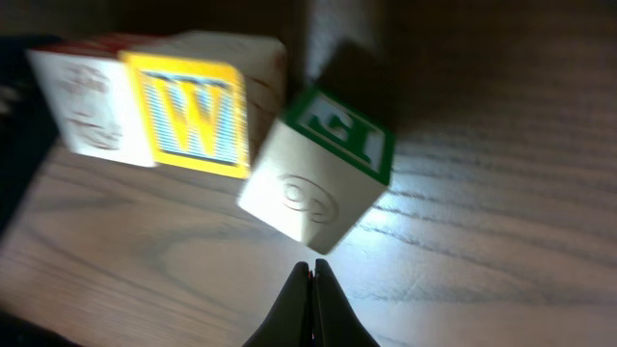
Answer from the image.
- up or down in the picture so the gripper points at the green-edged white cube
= up
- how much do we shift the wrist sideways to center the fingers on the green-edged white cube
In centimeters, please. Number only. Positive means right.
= 0.3
